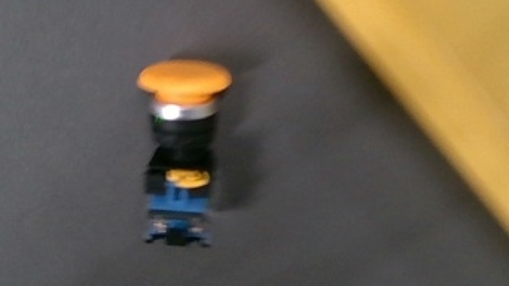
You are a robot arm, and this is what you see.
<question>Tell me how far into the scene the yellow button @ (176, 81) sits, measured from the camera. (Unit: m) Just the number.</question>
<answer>0.240</answer>
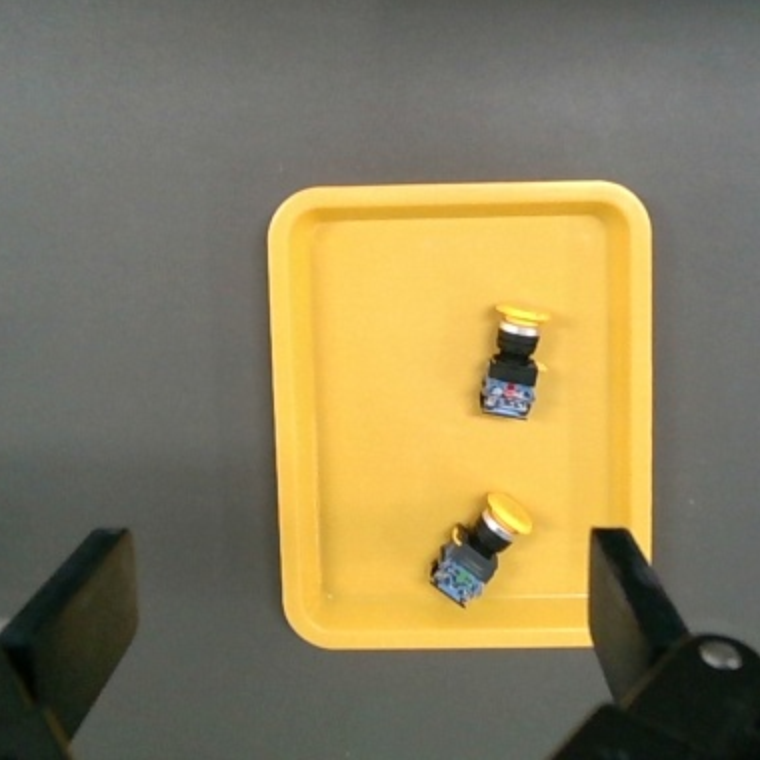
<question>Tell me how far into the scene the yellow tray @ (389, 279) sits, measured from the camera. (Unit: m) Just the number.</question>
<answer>0.566</answer>
